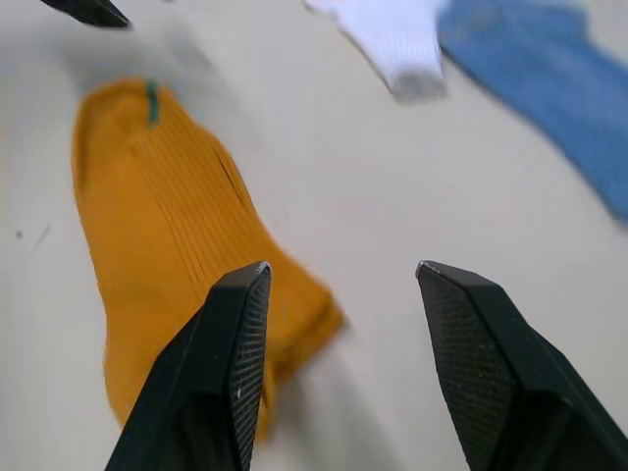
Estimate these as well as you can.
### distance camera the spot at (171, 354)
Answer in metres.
0.064

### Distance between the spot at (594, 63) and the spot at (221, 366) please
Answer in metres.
0.263

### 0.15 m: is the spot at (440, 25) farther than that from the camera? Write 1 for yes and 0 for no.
1

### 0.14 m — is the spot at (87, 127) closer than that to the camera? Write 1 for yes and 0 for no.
0

